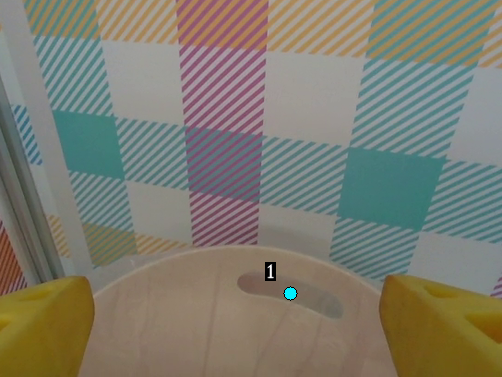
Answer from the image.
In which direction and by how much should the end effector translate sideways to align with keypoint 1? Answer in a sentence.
The lateral shift required before the jaws line up with keypoint 1 is 4.8 cm right.

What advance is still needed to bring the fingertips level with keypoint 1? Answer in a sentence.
Measured along the approach axis, the fingertips are short of keypoint 1 by 15.8 cm.

